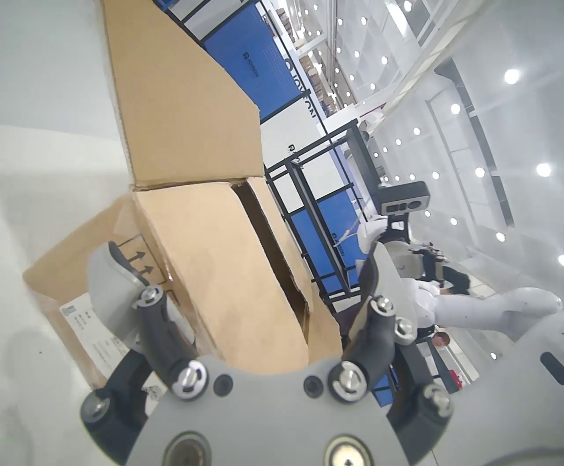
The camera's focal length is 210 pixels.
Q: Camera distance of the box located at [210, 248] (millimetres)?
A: 161 millimetres.
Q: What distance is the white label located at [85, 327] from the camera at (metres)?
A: 0.156 metres.
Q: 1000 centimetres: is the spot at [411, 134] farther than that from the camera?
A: No.
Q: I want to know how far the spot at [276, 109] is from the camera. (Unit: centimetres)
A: 294.0 centimetres.
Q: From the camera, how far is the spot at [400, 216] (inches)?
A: 13.8 inches.
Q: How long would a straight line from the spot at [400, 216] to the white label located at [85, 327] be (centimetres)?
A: 42.5 centimetres.
